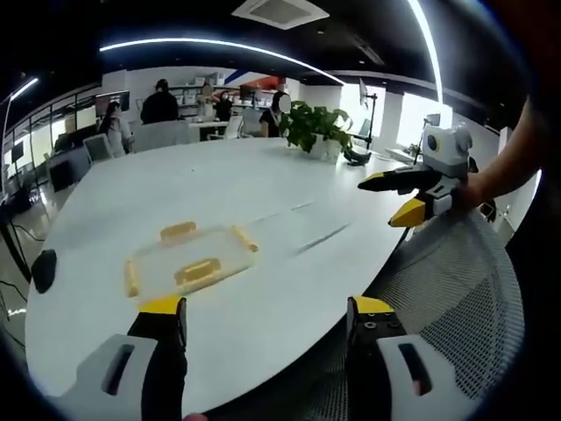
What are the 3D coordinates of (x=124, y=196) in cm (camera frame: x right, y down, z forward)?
(-42.7, -4.6, 38.8)

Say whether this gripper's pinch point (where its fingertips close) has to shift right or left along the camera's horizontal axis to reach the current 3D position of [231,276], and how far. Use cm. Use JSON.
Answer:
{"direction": "left", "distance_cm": 5.8}

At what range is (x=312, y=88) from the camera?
19.865ft

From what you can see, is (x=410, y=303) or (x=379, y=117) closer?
(x=410, y=303)

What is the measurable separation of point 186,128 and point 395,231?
1.564 metres

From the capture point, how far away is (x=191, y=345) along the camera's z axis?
5.48 inches

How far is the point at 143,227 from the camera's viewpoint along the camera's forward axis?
0.290 meters

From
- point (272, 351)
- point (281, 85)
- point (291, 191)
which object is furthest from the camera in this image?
point (281, 85)

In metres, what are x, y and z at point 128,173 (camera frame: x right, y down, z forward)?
(-0.592, -0.156, 0.549)

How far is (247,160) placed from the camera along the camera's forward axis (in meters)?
0.737

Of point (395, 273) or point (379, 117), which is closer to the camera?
point (395, 273)

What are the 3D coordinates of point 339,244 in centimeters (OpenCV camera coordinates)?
(11.2, 5.7, 32.0)

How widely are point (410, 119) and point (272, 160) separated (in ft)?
18.851

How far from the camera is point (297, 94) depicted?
21.284ft

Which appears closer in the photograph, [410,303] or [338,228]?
[410,303]

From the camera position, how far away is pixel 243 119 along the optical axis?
2.773 meters

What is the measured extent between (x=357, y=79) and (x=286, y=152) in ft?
20.164

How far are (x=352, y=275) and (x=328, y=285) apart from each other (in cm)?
4.8

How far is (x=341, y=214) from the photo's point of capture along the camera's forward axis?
41.9 centimetres

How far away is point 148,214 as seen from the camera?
1.086ft

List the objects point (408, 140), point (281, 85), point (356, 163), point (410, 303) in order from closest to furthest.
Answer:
point (410, 303) < point (356, 163) < point (408, 140) < point (281, 85)

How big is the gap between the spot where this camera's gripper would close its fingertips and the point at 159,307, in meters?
0.078

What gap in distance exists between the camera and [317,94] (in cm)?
601.0

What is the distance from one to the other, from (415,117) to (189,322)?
20.724 feet

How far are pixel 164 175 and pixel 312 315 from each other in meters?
0.595

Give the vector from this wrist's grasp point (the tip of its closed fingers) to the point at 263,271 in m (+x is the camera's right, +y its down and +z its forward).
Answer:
(-0.017, 0.031, 0.124)

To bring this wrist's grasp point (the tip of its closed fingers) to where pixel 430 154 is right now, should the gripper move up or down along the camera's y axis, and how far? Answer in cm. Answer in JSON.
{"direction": "up", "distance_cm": 13.9}
